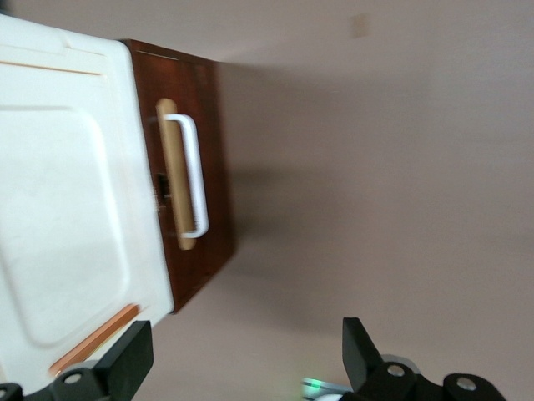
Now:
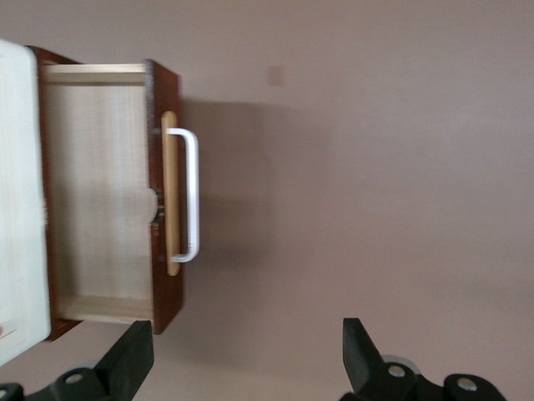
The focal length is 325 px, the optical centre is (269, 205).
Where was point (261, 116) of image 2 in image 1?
[345, 74]
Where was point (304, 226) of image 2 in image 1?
[400, 188]
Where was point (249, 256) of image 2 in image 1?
[342, 223]
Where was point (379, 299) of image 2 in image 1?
[491, 259]
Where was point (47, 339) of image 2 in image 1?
[172, 312]
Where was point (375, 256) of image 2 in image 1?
[486, 213]
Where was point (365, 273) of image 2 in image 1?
[474, 232]
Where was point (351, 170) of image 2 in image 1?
[454, 121]
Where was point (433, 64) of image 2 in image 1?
out of view
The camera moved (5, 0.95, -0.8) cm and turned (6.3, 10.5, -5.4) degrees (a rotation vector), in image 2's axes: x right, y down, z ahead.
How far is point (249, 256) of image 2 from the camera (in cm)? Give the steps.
Match in image 1: (342, 223)
Lens distortion: small
With the camera's turn undone = (342, 223) rotated by (-6.3, -10.5, 5.4) degrees = (278, 262)
Shift in x = 278 − 249 = 29 px
Pixels from centre = 278 − 269 = 9 px
Depth = (focal length × move right − pixels from centre × move ahead) / shift = (325 × 5 − 9 × (-0.8)) / 29 = (1625 − (-7.2)) / 29 = 1632.2 / 29 = 56.3 cm
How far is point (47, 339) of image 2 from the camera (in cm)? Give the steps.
Match in image 1: (172, 312)
Lens distortion: small
With the camera's turn undone = (172, 312) rotated by (-6.3, -10.5, 5.4) degrees = (83, 350)
Shift in x = 83 − 47 = 36 px
Pixels from centre = 83 − 269 = -186 px
Depth = (focal length × move right − pixels from centre × move ahead) / shift = (325 × 5 − (-186) × (-0.8)) / 36 = (1625 − 148.8) / 36 = 1476.2 / 36 = 41.0 cm
